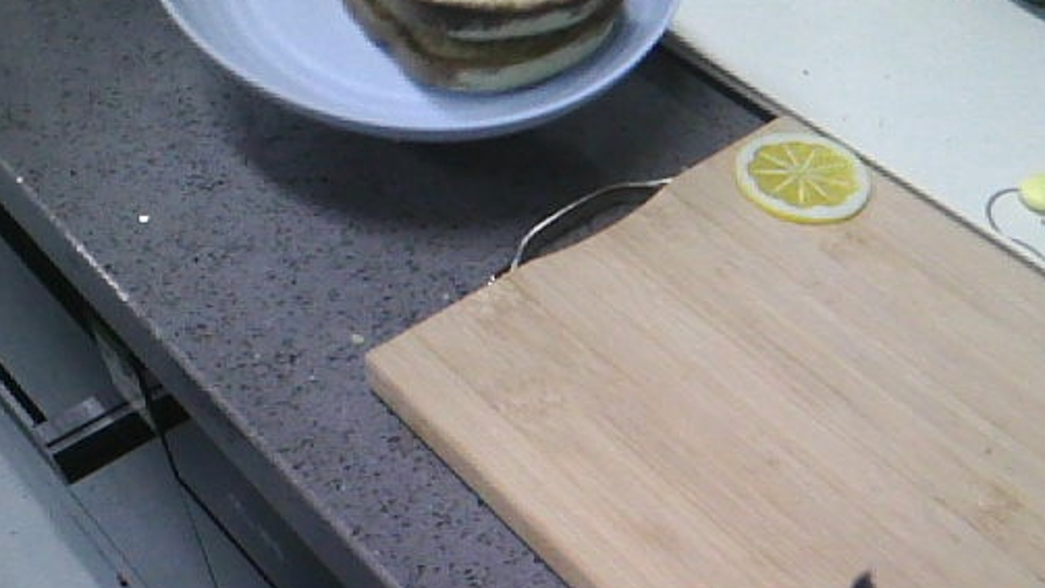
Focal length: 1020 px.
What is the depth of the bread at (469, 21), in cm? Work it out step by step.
Actual span ≈ 11.0 cm
Opposite edges: (360, 21), (613, 21)
Span in the image = 613 - 360 = 253 px
Distance from the camera = focal length × actual span / span in the image = 1020 × 11.0 / 253 = 44.3 cm
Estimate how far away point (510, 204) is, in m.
0.439
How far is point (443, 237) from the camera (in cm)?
42.3
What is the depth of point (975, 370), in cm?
38.1
